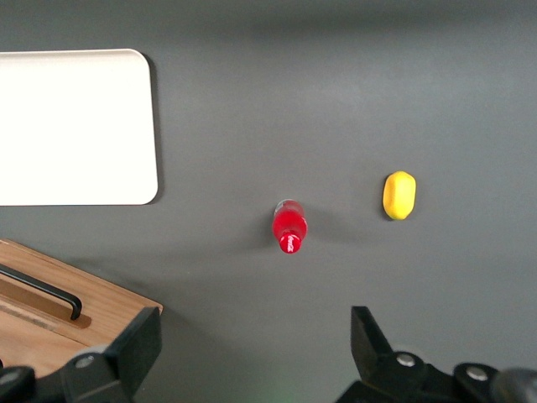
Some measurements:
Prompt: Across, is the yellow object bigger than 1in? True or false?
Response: true

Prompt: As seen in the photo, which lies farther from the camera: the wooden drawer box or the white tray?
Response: Looks like the white tray.

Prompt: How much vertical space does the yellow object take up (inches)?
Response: I'd say 1.5in.

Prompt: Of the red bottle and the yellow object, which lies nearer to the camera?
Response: It's the red bottle.

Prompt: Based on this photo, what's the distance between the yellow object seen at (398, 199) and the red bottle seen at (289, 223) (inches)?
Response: roughly 8.1in

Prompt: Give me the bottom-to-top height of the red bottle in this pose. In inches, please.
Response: I'd say 6.2in.

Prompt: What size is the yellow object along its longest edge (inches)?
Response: Around 3.2in, longest side.

